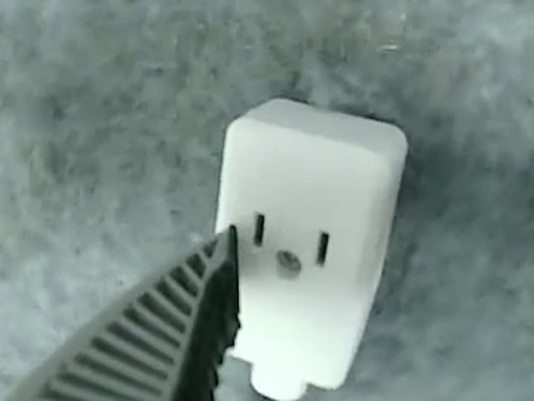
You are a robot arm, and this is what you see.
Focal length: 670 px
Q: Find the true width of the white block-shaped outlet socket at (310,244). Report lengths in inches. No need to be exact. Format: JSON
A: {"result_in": 1}
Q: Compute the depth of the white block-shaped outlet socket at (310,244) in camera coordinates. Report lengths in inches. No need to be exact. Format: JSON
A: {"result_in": 5}
